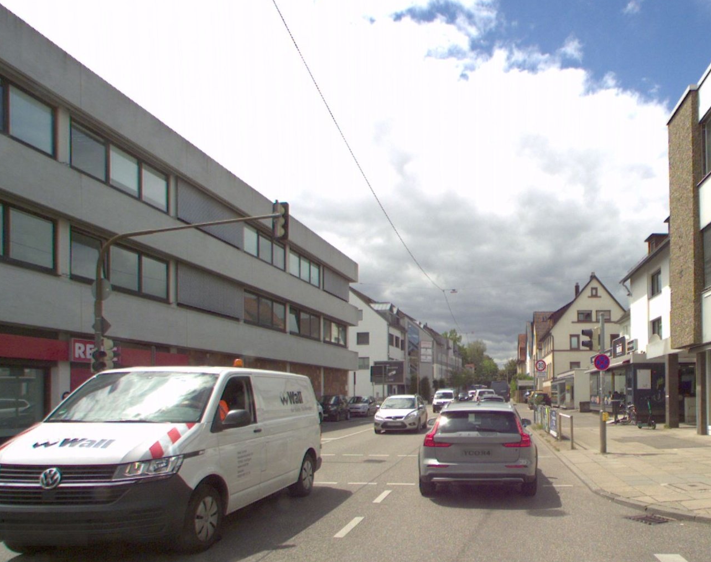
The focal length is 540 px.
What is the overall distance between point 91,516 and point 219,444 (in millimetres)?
1256

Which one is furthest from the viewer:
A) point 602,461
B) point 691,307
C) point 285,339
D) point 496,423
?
point 285,339

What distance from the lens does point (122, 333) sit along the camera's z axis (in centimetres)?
2164

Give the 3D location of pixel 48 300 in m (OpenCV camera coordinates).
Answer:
(-8.92, 0.83, 19.12)

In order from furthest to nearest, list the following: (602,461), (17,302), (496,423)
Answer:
1. (17,302)
2. (602,461)
3. (496,423)

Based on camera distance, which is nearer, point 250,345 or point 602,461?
point 602,461

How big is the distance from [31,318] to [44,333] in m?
1.22

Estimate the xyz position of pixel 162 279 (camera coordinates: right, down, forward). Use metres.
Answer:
(-7.65, 0.17, 25.45)

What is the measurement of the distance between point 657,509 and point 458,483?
2788 millimetres

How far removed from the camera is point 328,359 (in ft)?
128

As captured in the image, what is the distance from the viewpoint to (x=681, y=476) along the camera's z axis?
310 inches

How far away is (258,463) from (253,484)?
0.94 ft

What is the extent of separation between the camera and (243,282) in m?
29.7

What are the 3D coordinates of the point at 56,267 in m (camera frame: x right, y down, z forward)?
(-9.19, -0.16, 20.41)

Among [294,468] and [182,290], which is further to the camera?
[182,290]

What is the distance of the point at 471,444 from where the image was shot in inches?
282

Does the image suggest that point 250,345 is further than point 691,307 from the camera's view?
Yes

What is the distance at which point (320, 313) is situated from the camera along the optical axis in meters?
39.5

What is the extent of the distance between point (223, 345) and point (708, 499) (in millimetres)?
23852

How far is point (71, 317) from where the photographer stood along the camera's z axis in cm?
1981

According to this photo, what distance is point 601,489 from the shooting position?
7491 millimetres

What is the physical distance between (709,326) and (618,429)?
234 inches

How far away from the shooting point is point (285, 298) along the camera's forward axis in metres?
34.3
